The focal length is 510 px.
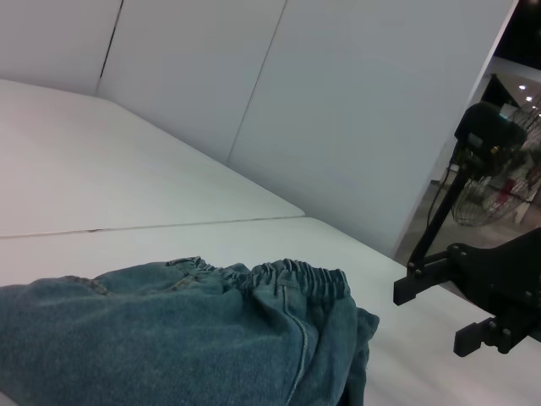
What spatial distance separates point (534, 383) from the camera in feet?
1.968

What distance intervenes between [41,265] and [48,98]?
2.067 ft

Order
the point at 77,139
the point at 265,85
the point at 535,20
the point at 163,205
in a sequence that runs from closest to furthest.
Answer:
the point at 163,205
the point at 77,139
the point at 265,85
the point at 535,20

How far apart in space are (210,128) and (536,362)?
0.699 m

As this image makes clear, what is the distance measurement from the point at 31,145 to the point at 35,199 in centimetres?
18.1

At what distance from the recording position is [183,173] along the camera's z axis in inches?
33.31

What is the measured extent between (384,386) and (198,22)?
0.819 metres

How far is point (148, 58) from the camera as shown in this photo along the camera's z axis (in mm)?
1108

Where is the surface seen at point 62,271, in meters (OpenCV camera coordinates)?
(-0.171, 0.055, 0.436)

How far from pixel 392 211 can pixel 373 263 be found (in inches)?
5.16

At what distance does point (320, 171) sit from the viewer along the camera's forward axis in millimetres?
938

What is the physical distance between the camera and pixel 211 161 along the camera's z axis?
1.009 m

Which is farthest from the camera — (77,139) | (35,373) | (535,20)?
(535,20)

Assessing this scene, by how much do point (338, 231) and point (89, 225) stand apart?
0.471 meters

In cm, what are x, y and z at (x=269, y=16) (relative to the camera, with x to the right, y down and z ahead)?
(0.7, -35.1, 96.0)

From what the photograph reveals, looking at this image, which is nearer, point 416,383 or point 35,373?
point 35,373

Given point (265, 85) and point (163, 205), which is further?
point (265, 85)

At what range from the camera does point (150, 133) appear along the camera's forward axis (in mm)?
1029

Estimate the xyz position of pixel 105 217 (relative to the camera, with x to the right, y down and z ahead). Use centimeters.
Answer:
(-17.6, 1.3, 56.8)

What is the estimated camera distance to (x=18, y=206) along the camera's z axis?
0.510 metres

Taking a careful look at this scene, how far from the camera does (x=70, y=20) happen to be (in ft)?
3.443

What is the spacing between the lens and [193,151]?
102.3 cm
